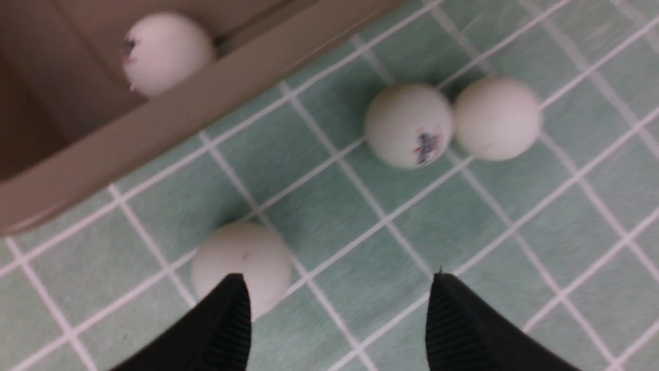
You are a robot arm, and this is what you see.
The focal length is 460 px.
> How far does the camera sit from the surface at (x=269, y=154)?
22.7 cm
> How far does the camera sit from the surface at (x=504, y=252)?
22.9 cm
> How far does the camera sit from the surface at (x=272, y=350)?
20.8 cm
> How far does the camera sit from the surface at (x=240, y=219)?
21.9 cm
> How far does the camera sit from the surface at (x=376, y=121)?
20.8 cm
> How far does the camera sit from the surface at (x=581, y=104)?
25.2 cm
